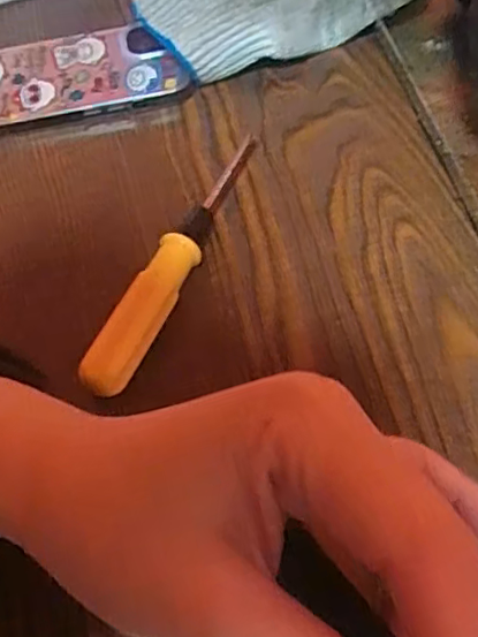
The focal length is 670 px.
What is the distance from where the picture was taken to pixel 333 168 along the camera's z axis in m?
0.339

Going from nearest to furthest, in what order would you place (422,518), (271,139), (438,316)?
(422,518) → (438,316) → (271,139)

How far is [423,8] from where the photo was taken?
38.6 centimetres

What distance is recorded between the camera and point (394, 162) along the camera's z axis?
338 millimetres

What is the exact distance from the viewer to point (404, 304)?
29.5 cm

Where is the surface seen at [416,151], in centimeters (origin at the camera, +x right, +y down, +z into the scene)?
(9.1, -8.5, 33.6)

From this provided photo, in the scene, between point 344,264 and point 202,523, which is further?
point 344,264

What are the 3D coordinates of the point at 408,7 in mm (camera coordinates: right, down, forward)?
(98, -179, 380)

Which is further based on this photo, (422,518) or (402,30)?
(402,30)

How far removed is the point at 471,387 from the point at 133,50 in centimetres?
26.5

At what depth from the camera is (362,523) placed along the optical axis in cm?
11.8

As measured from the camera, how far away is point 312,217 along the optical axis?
0.325m

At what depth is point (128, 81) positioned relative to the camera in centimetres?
38.0

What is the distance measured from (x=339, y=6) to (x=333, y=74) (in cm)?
3.9

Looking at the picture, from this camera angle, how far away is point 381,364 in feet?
0.930

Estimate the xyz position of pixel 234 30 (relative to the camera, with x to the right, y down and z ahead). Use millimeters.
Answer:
(-2, -157, 366)

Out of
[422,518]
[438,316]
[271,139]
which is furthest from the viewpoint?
[271,139]

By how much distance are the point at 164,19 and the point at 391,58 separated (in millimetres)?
126

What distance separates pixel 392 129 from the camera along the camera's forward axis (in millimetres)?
346

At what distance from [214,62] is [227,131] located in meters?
0.043

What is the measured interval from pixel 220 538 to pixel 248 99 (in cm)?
29.0

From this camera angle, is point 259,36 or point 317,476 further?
point 259,36

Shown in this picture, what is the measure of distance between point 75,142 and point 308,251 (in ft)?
0.529
